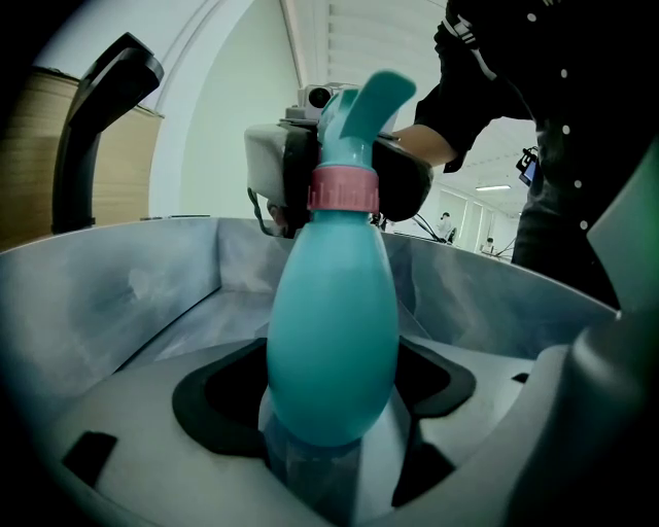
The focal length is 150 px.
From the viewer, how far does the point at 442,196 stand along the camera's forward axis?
10.297ft

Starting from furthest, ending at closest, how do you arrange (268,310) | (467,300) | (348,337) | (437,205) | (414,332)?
(437,205) > (268,310) > (414,332) > (467,300) > (348,337)

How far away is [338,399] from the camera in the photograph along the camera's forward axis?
6.4 centimetres

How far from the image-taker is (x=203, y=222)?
0.20 m

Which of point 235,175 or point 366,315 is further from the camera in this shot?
point 235,175

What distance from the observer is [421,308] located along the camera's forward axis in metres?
0.21

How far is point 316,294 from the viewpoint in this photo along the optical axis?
0.06m

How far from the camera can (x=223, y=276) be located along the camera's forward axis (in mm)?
264

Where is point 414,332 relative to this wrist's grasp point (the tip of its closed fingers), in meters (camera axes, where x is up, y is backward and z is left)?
(-0.045, -0.082, -0.112)

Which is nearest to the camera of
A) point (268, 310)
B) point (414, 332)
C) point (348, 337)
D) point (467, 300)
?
point (348, 337)

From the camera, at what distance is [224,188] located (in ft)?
2.19

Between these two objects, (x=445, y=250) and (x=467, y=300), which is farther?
(x=445, y=250)

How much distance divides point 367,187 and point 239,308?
0.802ft

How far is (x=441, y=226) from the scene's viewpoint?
3.28 m

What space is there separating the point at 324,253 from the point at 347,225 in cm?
1.6

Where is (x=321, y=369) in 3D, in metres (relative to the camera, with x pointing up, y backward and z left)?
(-0.048, -0.063, 0.003)

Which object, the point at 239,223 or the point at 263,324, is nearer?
the point at 263,324

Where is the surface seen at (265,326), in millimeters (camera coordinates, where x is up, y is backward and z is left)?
(-85, -190, 85)

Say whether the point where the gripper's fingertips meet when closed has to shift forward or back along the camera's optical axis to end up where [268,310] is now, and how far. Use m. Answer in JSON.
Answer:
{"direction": "forward", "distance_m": 0.117}

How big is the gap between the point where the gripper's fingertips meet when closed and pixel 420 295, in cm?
17.3

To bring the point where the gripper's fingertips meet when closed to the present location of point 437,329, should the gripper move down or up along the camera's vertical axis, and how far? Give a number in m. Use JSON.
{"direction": "down", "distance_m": 0.034}

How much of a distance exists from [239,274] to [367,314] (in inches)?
10.68

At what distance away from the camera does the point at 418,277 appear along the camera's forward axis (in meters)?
0.23

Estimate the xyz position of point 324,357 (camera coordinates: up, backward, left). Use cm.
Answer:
(-4.2, -6.2, 0.2)

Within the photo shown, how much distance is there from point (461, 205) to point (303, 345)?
15.759ft

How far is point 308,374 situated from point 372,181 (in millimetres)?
97
